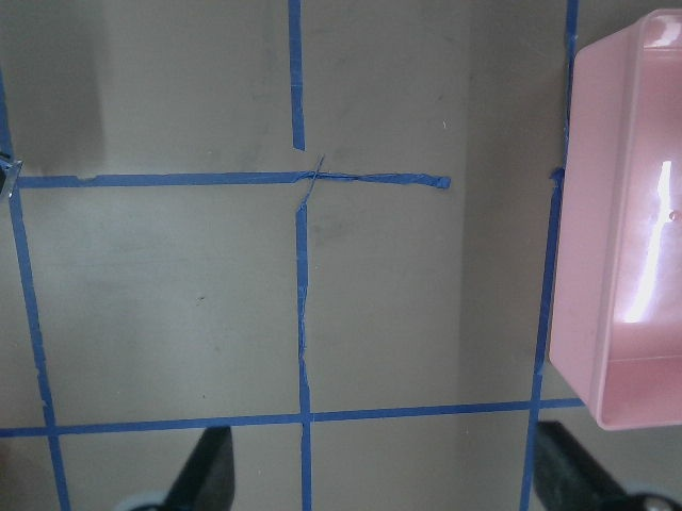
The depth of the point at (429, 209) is 45.2 cm.
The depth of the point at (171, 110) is 41.4 cm.
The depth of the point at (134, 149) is 41.9 cm.
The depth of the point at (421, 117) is 43.2 cm.
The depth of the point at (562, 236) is 46.2 cm.
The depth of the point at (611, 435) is 52.7 cm.
